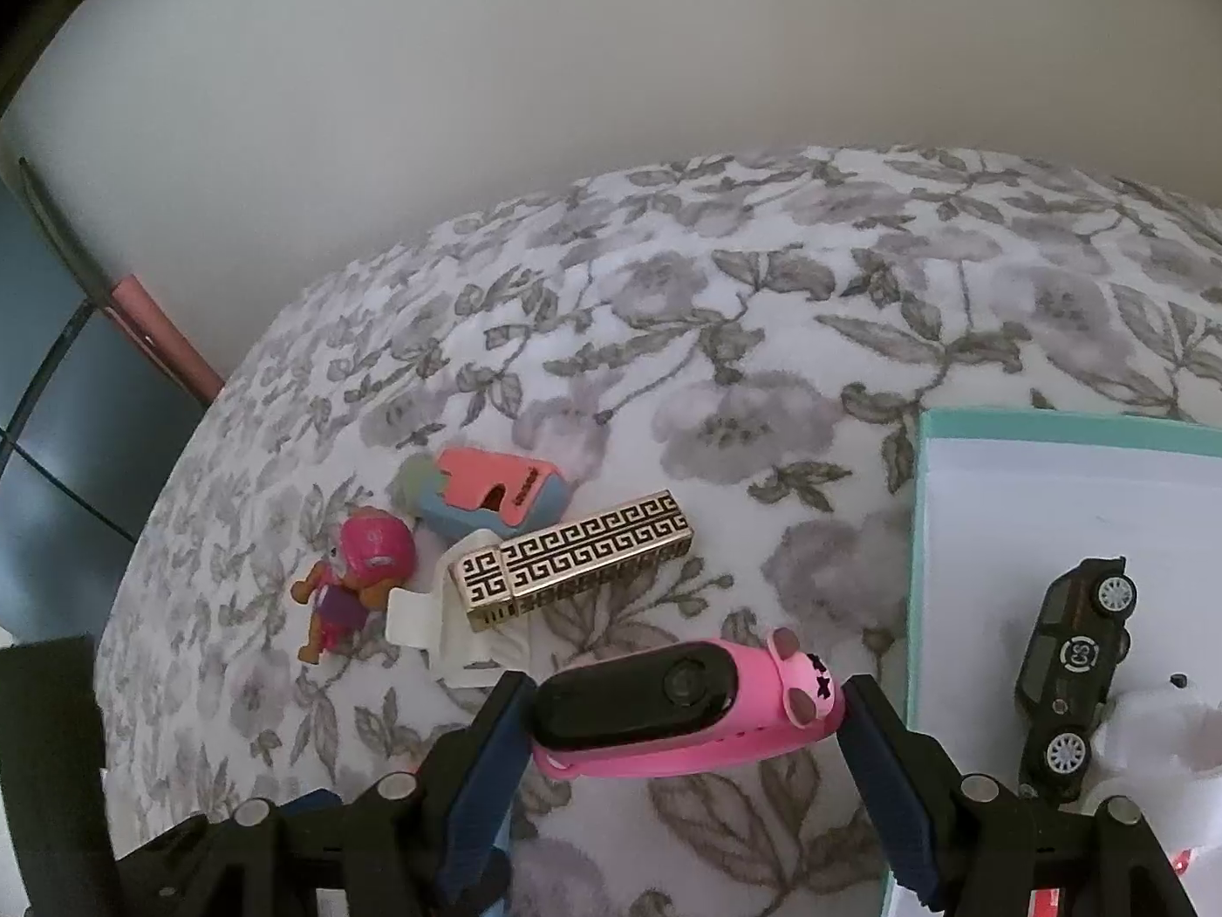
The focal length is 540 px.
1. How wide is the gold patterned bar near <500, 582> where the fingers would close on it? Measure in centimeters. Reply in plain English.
I'd estimate 2.3cm.
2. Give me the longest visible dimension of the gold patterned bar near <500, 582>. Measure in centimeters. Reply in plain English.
Approximately 7.9cm.
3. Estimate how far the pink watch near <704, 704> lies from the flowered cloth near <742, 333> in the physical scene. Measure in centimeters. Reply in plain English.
Approximately 19.3cm.
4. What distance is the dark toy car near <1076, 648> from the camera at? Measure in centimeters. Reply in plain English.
I'd estimate 10.7cm.
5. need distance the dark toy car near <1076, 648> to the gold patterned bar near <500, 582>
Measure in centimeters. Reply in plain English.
It comes to 16.5cm.
